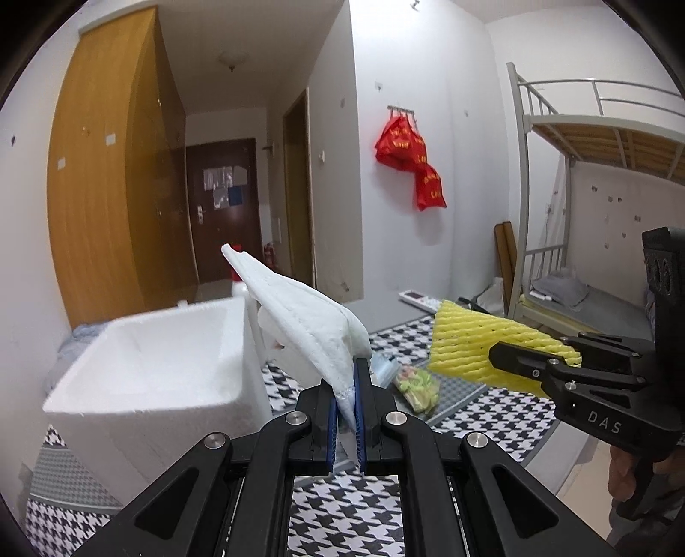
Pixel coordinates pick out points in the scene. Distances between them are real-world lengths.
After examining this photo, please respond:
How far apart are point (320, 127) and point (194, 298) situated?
7.894ft

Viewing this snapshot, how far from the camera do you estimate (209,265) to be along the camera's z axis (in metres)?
3.483

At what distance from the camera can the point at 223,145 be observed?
3.020 meters

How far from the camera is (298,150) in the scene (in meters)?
2.456

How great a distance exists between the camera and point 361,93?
117.0 centimetres

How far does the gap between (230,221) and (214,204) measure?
0.351 m

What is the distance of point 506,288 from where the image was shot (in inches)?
81.18

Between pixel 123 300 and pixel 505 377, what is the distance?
1.588 m

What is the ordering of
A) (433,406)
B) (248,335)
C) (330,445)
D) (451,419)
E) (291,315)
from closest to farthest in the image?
(330,445) < (291,315) < (248,335) < (451,419) < (433,406)

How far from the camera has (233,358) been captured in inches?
6.38

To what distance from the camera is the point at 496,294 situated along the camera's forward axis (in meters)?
1.971

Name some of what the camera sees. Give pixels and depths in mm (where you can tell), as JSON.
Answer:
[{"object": "white padded cloth", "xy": [299, 313], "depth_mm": 111}, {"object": "open white foam box", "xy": [150, 369], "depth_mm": 245}, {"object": "bunk bed", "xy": [614, 146]}, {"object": "yellow sleeve", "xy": [479, 342], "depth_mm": 164}]

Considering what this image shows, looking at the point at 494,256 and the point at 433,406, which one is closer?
the point at 433,406

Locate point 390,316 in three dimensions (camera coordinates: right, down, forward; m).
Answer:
(0.102, 0.041, 0.586)

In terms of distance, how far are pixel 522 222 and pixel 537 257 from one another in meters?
0.537

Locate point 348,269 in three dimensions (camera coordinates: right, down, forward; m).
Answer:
(0.026, -0.187, 1.710)

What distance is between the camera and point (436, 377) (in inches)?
14.82

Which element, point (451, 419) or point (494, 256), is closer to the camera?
point (451, 419)
